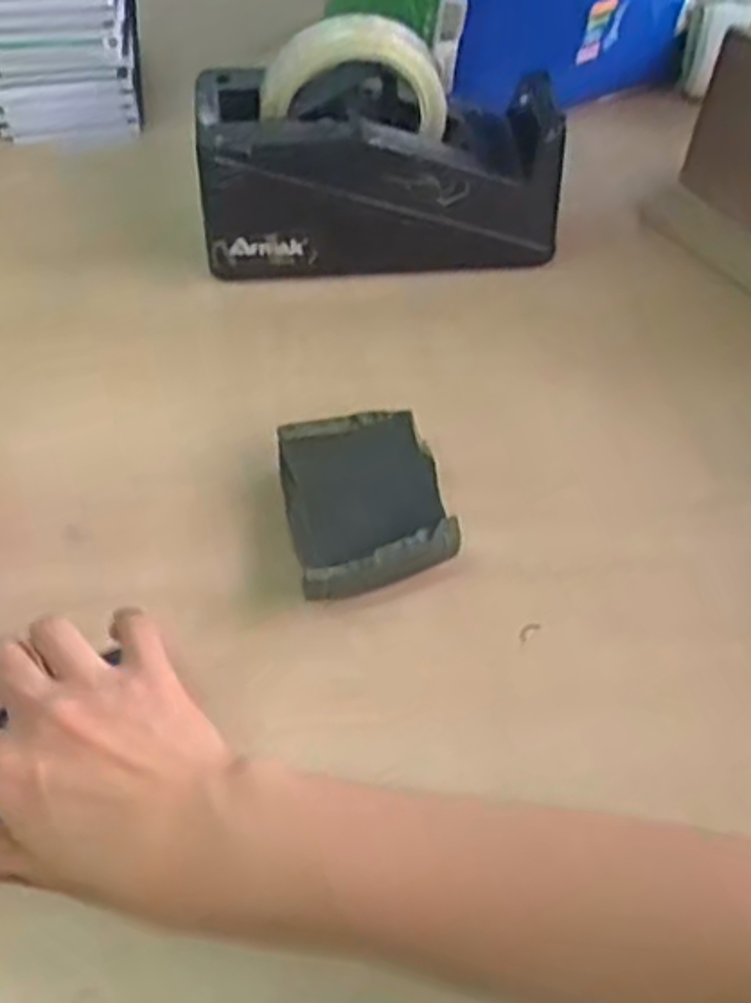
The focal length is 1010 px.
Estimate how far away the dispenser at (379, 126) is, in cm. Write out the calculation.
Opposite edges: (196, 143), (565, 143)
Real size ~ 20.2 cm
Apparent size = 565 - 196 = 369 px
Distance from the camera = focal length * real size / apparent size = 1010 * 20.2 / 369 = 55.3 cm
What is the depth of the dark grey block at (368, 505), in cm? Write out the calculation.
Opposite edges: (345, 415), (386, 585)
Real size ~ 8.0 cm
Apparent size = sqrt((386 - 345)**2 + (585 - 415)**2) = 175 px
Distance from the camera = focal length * real size / apparent size = 1010 * 8.0 / 175 = 46.2 cm
